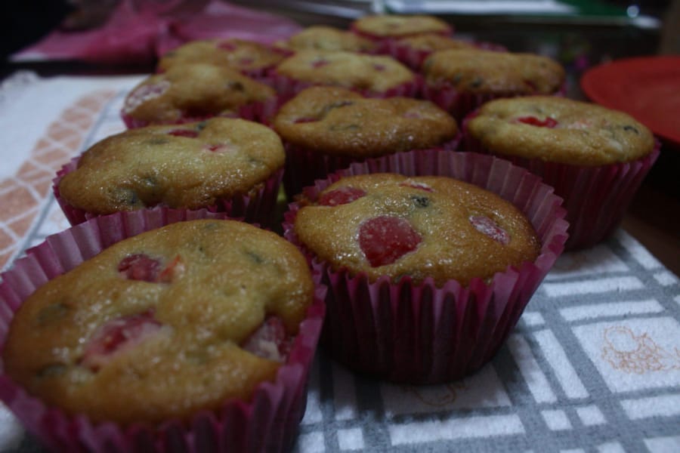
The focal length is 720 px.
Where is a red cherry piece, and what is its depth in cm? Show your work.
Position in the image: (118, 338)
Edges: (80, 362), (153, 316)
Size in pixels = √((153 - 80)² + (362 - 316)²) = 86 px
Real size ≈ 1.8 cm
Distance = focal length · real size / size in pixels = 720 · 1.8 / 86 = 15.1 cm
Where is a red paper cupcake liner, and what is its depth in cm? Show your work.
Position in the image: (426, 308)
Edges: (347, 365), (542, 183)
Size in pixels = √((542 - 347)² + (365 - 183)²) = 267 px
Real size ≈ 6.5 cm
Distance = focal length · real size / size in pixels = 720 · 6.5 / 267 = 17.5 cm
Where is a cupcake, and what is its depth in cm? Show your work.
Position in the image: (427, 258)
Edges: (329, 290), (563, 217)
Size in pixels = √((563 - 329)² + (290 - 217)²) = 245 px
Real size ≈ 6.1 cm
Distance = focal length · real size / size in pixels = 720 · 6.1 / 245 = 17.9 cm
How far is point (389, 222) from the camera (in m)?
0.18
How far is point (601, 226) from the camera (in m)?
0.23
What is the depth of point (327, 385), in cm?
18.3
